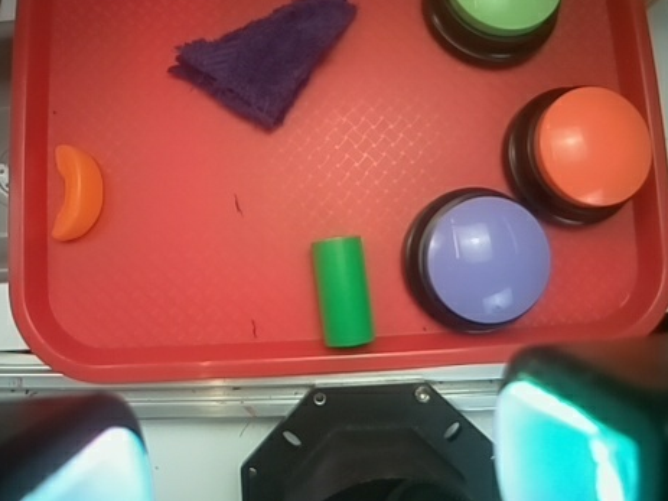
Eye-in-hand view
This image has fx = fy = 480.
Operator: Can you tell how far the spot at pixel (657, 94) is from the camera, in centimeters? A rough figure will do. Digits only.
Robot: 29
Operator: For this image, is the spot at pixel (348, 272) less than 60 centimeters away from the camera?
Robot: Yes
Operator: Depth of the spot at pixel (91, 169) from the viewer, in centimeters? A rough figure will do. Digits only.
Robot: 29
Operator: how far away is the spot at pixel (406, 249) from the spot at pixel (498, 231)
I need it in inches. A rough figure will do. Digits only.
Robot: 2
